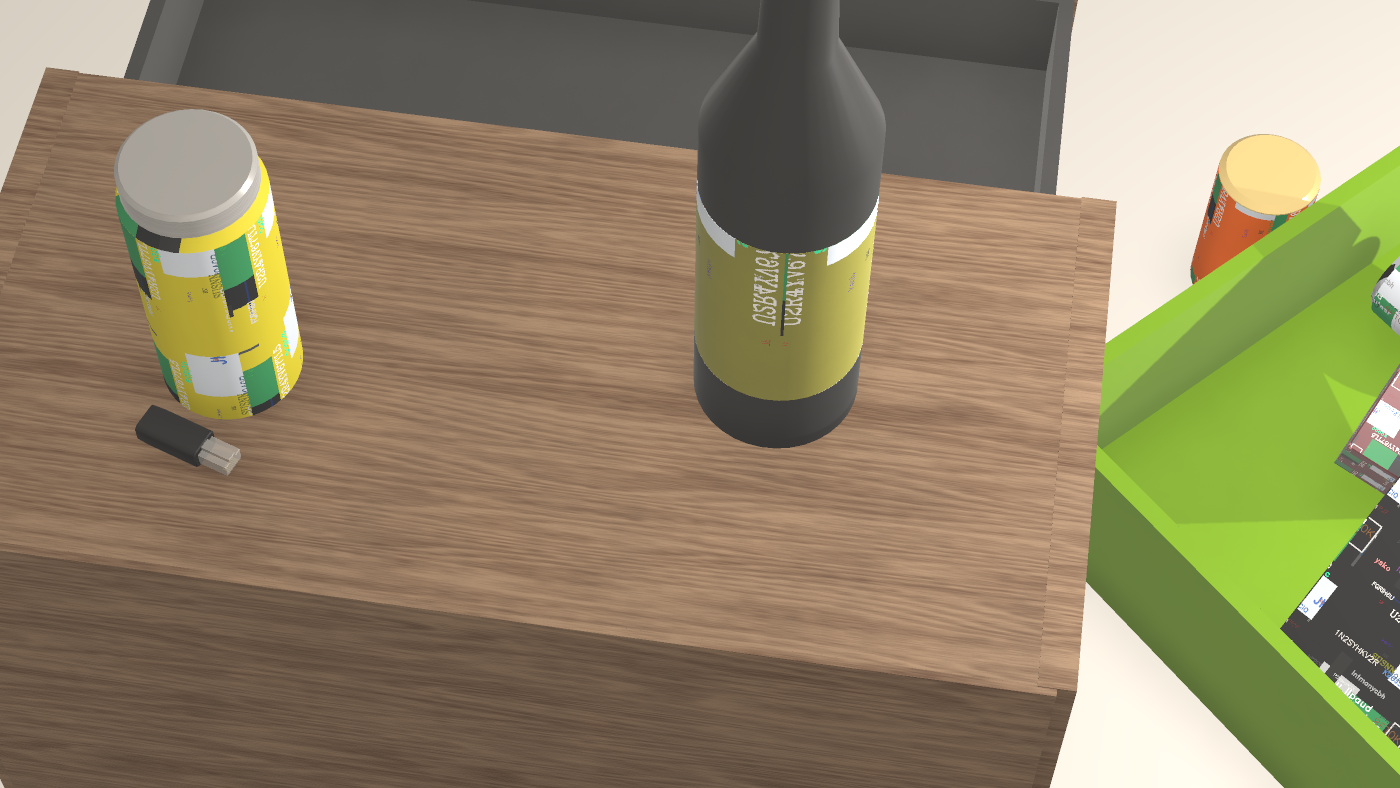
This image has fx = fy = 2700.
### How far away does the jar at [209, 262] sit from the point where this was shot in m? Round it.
1.1 m

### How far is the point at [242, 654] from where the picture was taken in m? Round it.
1.2 m

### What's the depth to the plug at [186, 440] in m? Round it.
1.2 m

